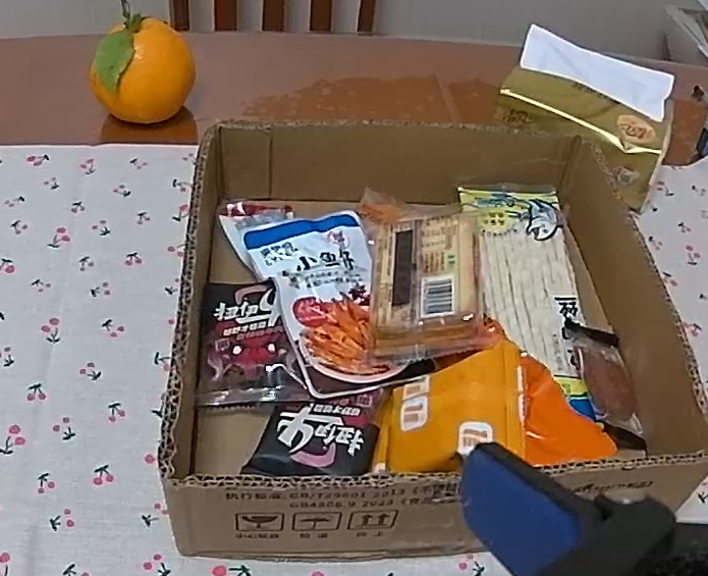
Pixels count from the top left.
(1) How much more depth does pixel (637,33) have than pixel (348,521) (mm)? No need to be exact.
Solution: About 1131 millimetres.
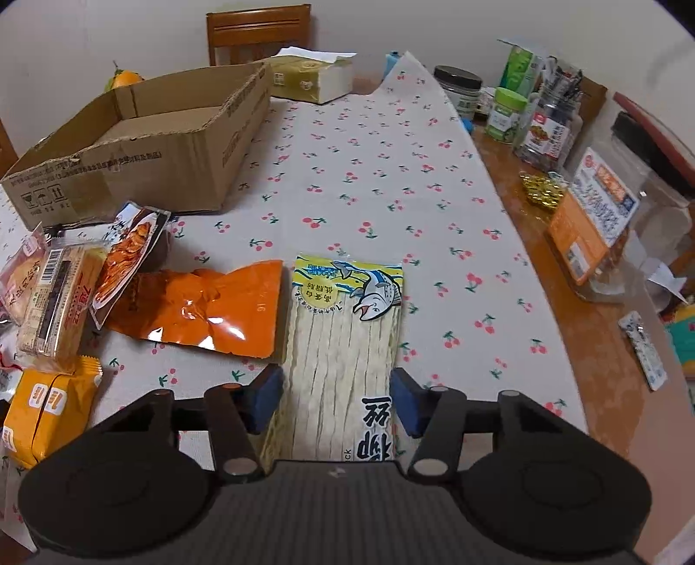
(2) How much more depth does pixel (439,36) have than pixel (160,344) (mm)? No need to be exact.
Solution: About 741 millimetres.
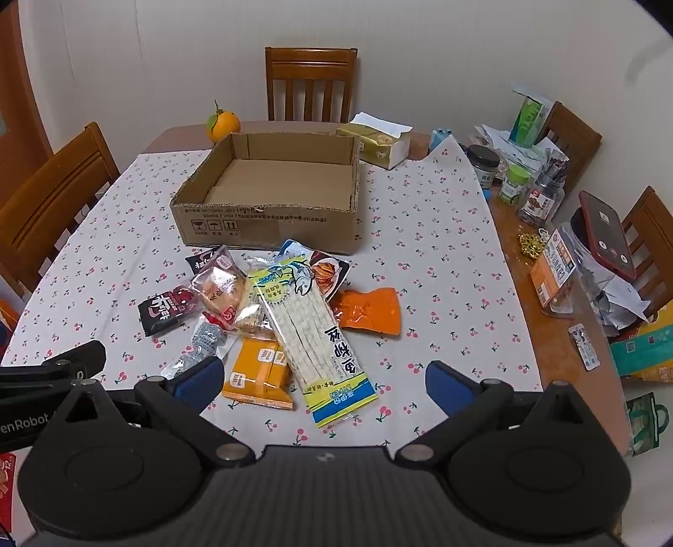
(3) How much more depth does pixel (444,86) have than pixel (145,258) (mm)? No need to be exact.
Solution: About 726 millimetres.
